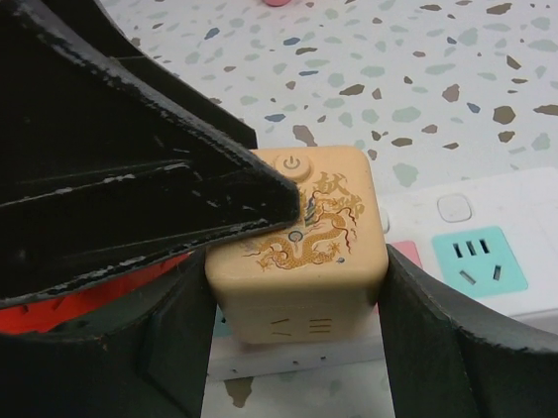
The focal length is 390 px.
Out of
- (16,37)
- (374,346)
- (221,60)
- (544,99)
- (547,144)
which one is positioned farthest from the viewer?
(221,60)

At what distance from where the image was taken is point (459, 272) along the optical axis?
0.172 m

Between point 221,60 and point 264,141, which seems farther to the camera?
point 221,60

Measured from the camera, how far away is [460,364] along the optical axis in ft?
0.213

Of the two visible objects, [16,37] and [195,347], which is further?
[195,347]

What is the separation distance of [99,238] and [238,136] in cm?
10.9

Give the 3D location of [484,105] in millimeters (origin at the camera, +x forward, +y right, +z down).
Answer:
(270, 147, -74)

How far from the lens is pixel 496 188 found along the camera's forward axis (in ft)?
0.631

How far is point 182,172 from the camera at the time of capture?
10.3 centimetres

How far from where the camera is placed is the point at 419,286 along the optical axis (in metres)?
0.097

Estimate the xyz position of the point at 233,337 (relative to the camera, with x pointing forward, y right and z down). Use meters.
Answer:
(0.179, -0.021, 0.059)

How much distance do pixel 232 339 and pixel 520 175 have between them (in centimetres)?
16.6

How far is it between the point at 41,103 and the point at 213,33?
344 mm

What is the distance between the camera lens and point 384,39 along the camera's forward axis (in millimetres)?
336

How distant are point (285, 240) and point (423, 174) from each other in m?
0.158

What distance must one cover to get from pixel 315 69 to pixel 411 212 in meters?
0.184

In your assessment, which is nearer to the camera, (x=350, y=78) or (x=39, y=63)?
(x=39, y=63)

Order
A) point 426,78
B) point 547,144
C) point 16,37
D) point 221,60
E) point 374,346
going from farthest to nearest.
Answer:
point 221,60 → point 426,78 → point 547,144 → point 374,346 → point 16,37

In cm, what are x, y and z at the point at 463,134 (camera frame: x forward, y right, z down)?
(25.8, 12.6, -5.1)

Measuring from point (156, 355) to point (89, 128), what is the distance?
0.054 metres

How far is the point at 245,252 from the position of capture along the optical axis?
4.65 inches

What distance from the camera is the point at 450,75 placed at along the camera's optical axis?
0.964 feet

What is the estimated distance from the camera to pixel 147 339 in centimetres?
8.1
